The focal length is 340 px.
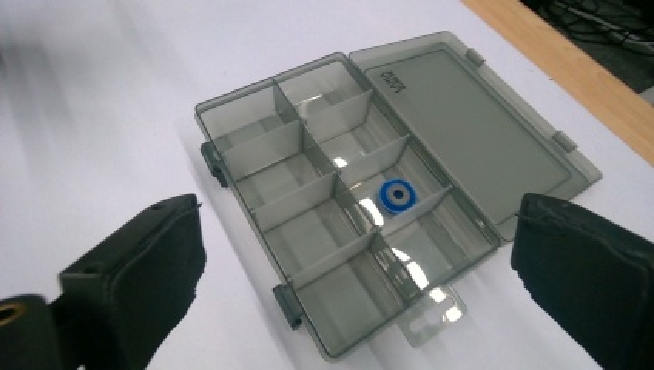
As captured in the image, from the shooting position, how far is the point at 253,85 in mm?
257

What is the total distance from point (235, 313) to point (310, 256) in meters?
0.063

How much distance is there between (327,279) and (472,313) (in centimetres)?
10.2

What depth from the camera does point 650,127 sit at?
33.0cm

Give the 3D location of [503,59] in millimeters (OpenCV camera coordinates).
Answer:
(187, -133, 349)

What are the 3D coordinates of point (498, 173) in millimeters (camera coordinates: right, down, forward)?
(144, -11, 277)

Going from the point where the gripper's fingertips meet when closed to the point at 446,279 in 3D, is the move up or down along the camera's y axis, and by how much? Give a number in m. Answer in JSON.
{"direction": "down", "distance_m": 0.048}

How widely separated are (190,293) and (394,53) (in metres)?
0.294

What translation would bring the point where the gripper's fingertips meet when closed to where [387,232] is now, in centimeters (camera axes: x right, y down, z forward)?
(3.5, 2.5, 12.7)

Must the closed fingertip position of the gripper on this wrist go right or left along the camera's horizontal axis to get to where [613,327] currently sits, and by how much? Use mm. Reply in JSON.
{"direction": "right", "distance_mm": 46}

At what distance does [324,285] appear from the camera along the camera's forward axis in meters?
0.231

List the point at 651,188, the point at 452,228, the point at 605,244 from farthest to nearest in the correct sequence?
the point at 651,188, the point at 452,228, the point at 605,244

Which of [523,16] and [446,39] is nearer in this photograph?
[446,39]

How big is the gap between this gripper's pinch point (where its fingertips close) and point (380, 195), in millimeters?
149

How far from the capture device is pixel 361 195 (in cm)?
26.4

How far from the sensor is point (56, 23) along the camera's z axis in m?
0.332

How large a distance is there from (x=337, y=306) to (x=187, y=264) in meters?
0.162

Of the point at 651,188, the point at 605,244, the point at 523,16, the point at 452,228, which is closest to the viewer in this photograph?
the point at 605,244

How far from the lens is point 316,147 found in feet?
0.801

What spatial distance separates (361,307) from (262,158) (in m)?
0.130

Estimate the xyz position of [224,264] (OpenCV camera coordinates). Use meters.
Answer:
(-0.071, 0.055, 0.234)

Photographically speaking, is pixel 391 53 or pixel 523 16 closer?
pixel 391 53

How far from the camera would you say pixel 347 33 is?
1.162 ft

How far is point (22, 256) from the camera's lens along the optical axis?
22.8 centimetres

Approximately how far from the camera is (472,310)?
0.229m

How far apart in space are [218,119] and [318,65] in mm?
93
